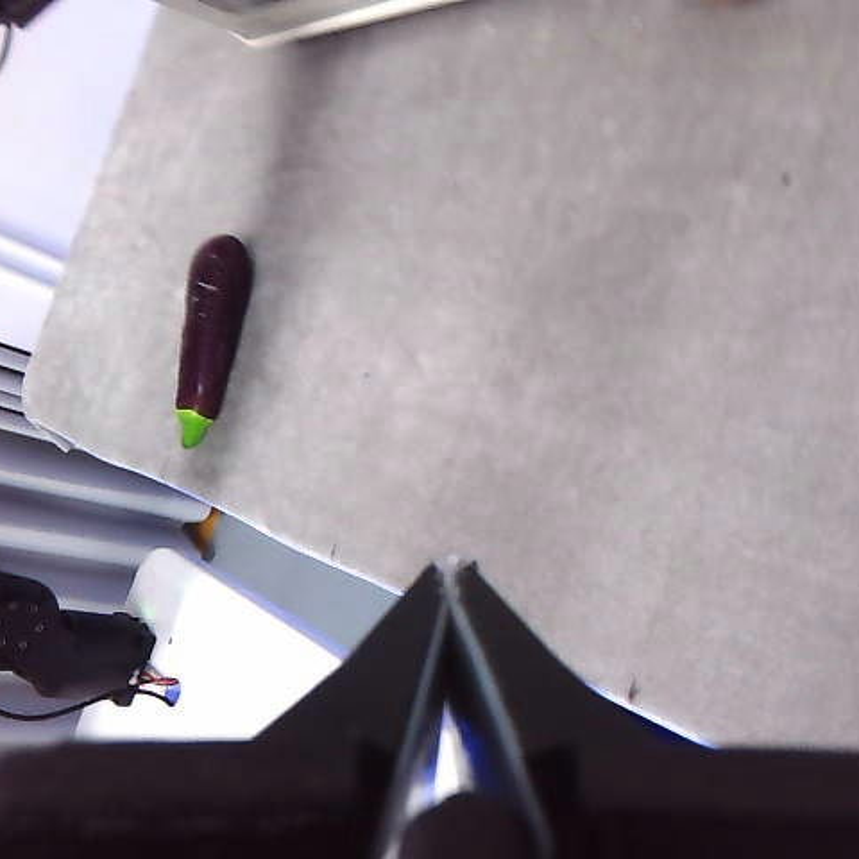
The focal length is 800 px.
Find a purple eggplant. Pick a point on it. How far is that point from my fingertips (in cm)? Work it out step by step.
Where the fingertips would meet: pixel (455, 582), depth ≈ 13.4 cm
Purple eggplant: pixel (210, 337), depth ≈ 62.4 cm
Ahead = object depth - fingertip depth = 62.4 - 13.4 = 49.0 cm
Right of the fingertips ≈ -19.0 cm
Down from the fingertips ≈ -9.5 cm
Total distance = √(ahead² + right² + down²) = √(49.0² + (-19.0)² + (-9.5)²) = 53.4 cm
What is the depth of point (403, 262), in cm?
54.8
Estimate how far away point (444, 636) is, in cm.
10.8
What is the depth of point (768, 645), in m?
0.34
